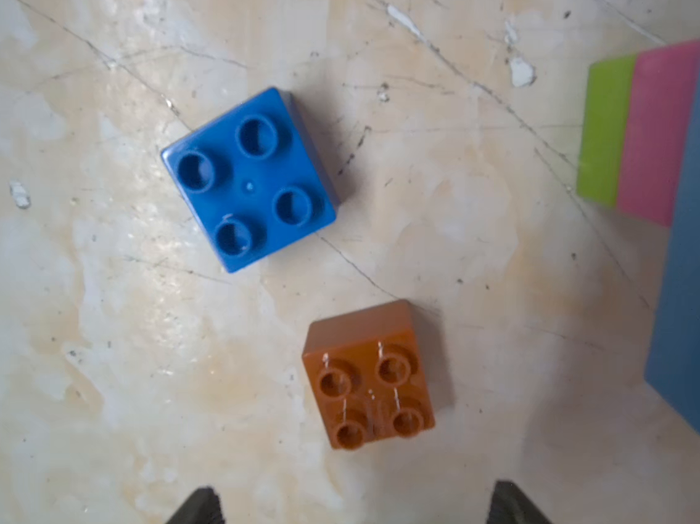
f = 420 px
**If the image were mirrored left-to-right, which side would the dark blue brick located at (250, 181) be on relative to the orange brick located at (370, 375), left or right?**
right

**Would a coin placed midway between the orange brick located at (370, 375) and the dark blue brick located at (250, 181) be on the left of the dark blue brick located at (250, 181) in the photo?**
no

